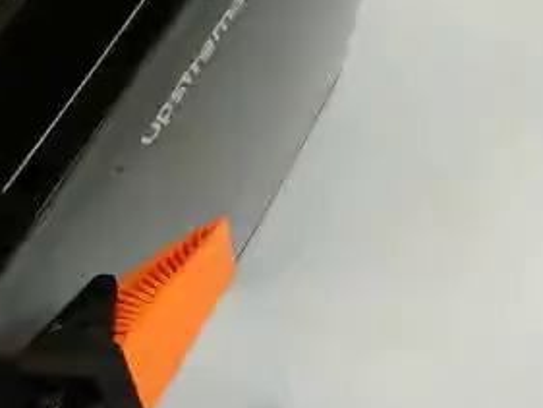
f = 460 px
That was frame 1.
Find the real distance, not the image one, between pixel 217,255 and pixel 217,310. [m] Roughly 0.734m
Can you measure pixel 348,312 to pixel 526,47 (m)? Roughly 0.668m
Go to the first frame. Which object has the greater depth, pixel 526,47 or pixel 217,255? Pixel 526,47
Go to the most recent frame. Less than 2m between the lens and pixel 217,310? Yes
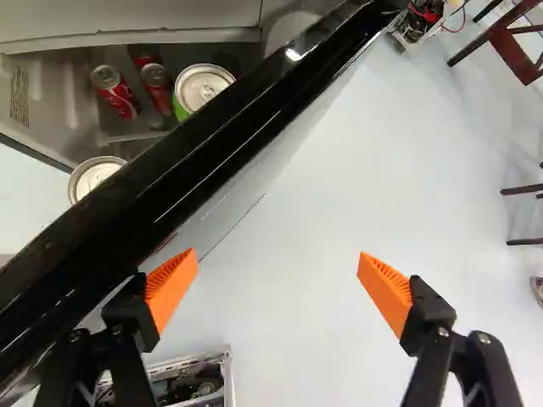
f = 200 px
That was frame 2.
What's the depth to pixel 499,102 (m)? Roughly 1.489m
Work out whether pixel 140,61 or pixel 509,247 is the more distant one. Pixel 509,247
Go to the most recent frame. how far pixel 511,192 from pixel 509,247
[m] Roughly 0.368m
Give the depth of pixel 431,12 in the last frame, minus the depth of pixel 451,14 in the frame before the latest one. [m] 0.173m
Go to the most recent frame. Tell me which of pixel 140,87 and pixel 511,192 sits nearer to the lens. Pixel 140,87
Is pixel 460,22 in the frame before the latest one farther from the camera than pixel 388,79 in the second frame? No
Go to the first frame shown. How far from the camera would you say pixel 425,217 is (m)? Roughly 0.881m
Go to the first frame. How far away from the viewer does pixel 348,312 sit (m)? Roughly 0.883m
